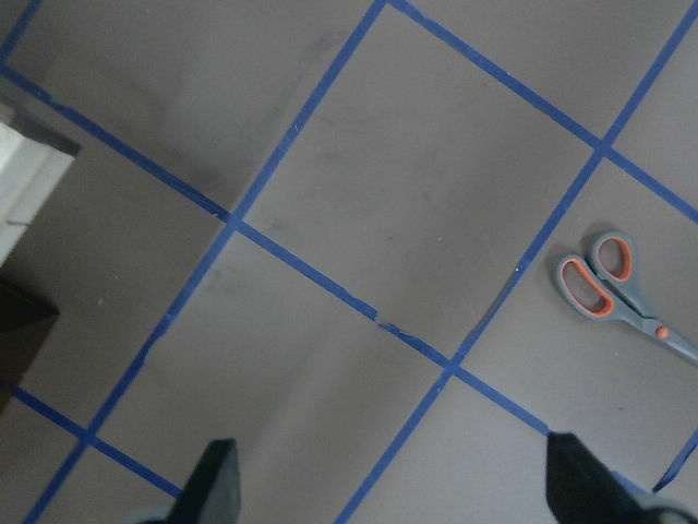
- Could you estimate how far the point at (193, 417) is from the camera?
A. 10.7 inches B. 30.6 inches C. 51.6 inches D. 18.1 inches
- D.
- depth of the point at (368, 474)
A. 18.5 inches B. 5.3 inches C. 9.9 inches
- A.
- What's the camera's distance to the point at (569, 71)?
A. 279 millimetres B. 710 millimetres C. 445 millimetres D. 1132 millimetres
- C.
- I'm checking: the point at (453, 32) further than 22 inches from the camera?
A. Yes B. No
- B.
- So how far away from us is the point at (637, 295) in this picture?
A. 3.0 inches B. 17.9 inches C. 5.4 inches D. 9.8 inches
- B.
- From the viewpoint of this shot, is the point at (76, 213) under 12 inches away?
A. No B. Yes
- A.
